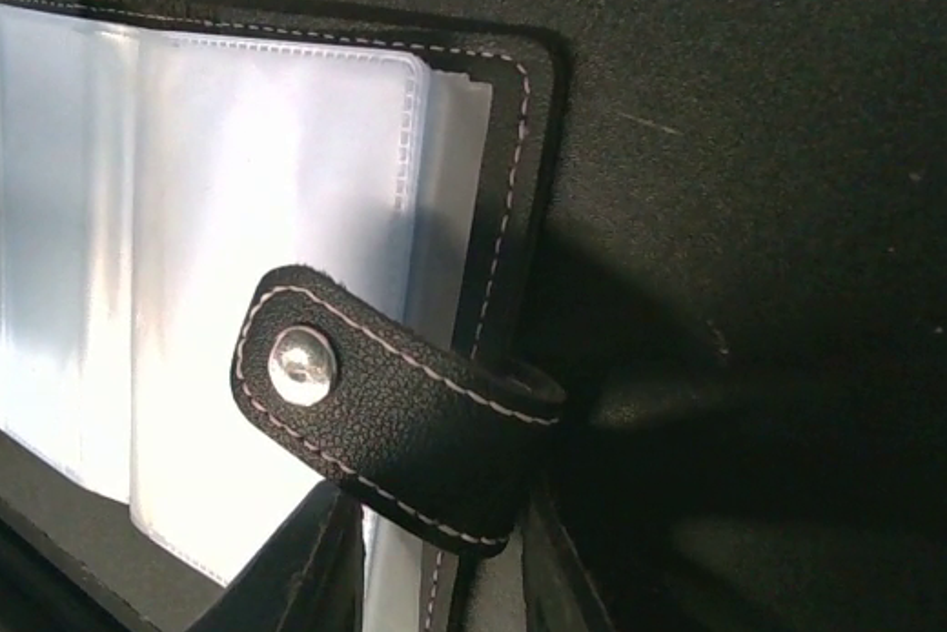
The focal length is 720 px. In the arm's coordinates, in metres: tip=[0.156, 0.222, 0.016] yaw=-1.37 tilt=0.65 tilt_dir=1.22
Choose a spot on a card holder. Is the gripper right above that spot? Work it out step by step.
Card holder: pixel (468, 259)
Where the gripper would land: (479, 487)
Offset right in the picture ≈ 0.001 m
Offset up in the picture ≈ 0.034 m
Picture right, in the arm's axes = (cos(yaw), sin(yaw)) = (cos(-1.37), sin(-1.37)) = (0.199, -0.980)
Picture up, in the arm's axes = (-sin(yaw), cos(yaw)) = (0.980, 0.199)
Move = offset right × picture right + offset up × picture up = 0.001 × (0.199, -0.980) + 0.034 × (0.980, 0.199) = (0.034, 0.006) m
New position = tip + move = (0.156, 0.222) + (0.034, 0.006) = (0.190, 0.228) m
Length of the move = √(0.034² + 0.006²) = 0.035 m
Lined up (within 0.02 m)? 0.035 ≥ 0.02, so no
